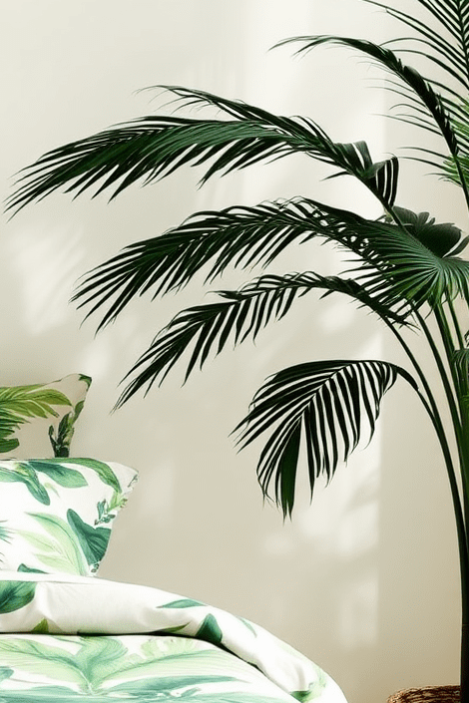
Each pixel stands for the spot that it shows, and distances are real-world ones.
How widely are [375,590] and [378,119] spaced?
1.16 m

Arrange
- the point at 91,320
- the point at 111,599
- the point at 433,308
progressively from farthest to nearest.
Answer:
the point at 91,320, the point at 433,308, the point at 111,599

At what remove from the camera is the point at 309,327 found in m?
3.31

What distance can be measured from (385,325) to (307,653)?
2.76ft

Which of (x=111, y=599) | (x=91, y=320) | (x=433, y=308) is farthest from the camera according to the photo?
(x=91, y=320)

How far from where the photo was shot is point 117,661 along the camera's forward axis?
1.91 meters

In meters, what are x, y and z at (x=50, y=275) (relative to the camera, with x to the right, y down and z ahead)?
(-0.45, -0.18, 3.23)

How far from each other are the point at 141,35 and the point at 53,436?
0.99 metres

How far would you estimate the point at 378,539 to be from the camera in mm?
3317

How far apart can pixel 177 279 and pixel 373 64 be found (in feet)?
2.95

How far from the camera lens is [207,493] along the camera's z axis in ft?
10.7

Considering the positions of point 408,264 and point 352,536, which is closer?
point 408,264

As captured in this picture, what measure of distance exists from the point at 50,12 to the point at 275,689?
198 centimetres

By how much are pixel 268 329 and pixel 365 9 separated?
798 millimetres

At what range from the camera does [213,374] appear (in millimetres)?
3281

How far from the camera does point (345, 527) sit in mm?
3305

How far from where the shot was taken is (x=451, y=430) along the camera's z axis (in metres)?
3.35

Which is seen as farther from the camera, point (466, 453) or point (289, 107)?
point (289, 107)

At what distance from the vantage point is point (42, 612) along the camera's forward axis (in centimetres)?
205

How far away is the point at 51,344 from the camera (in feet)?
10.6

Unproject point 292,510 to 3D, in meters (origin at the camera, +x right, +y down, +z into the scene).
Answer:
(0.14, 0.38, 3.20)

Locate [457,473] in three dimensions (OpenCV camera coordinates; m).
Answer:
(0.55, 0.30, 3.32)
